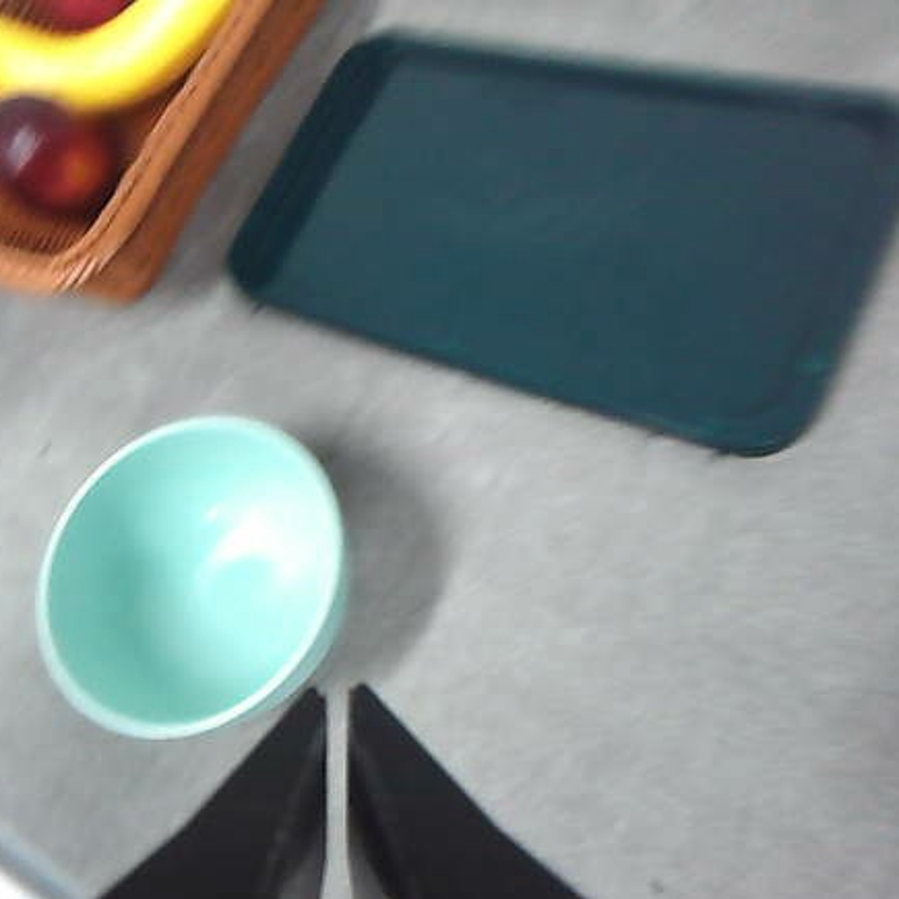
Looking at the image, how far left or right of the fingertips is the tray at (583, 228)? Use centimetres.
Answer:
The horizontal offset in the image from the tool tip to the tray at (583, 228) is 10.5 cm to the right.
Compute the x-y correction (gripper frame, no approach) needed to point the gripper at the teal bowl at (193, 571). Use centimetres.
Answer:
In the gripper's frame, pointing the fingers straight at the teal bowl at (193, 571) calls for a shift of 5.8 cm to the left and 9.8 cm down.
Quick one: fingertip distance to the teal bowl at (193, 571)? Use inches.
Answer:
From the fingertips, the distance to the teal bowl at (193, 571) comes to 10.6 in.
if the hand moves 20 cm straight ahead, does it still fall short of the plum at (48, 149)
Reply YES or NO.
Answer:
YES
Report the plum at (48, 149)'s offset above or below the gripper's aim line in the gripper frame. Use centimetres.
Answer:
For the arm to point straight at the plum at (48, 149), its up/down shift in the gripper frame is 6.4 cm up.
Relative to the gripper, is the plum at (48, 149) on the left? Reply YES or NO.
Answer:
YES
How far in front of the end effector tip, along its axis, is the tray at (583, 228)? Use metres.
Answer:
Looking down the gripper's axis, the fingertips are behind the tray at (583, 228) by 0.300 m.
